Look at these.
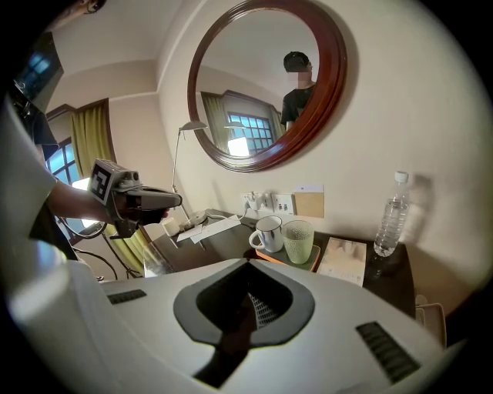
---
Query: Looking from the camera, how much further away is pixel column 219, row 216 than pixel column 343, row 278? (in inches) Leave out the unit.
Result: 21.2
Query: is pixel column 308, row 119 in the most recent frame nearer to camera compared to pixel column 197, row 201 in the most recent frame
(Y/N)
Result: Y
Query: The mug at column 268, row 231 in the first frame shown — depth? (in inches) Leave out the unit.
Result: 11.6
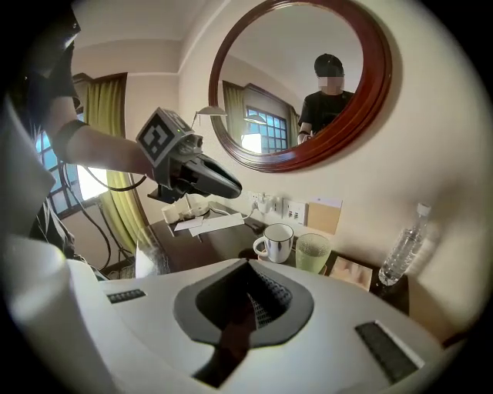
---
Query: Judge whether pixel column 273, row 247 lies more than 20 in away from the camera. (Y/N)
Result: N
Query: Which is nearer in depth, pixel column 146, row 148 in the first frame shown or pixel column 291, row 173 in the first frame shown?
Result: pixel column 291, row 173 in the first frame shown
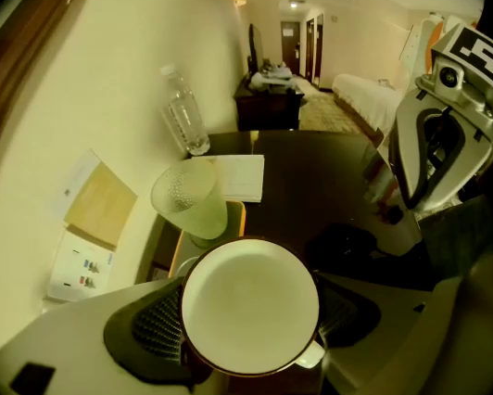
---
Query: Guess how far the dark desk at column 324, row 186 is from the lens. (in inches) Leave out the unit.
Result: 10.2
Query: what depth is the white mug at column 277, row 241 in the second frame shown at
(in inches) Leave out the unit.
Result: 10.2
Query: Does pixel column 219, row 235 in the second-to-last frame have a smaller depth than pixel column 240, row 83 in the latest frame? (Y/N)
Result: Y
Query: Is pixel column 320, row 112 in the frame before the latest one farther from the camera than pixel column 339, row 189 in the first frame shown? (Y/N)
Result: N
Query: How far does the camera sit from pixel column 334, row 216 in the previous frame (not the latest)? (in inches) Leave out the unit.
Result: 12.0
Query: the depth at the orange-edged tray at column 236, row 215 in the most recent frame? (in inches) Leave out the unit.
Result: 8.7
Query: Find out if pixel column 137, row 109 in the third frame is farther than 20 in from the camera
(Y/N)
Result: N
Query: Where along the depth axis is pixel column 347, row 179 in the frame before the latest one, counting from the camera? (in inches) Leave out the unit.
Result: 9.9
